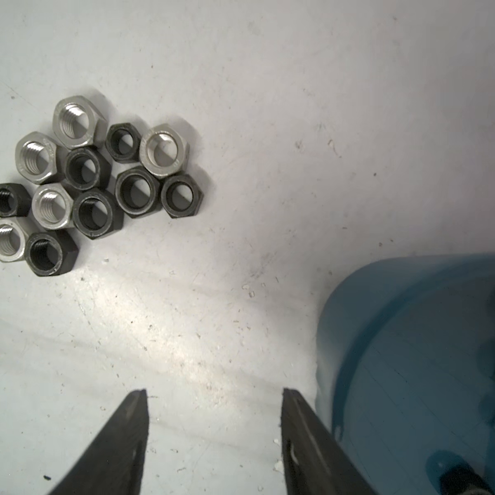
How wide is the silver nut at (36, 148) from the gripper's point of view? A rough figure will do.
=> Roughly 2 cm.
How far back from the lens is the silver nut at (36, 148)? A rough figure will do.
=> Roughly 15 cm.
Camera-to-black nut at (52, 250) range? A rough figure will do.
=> Roughly 16 cm.
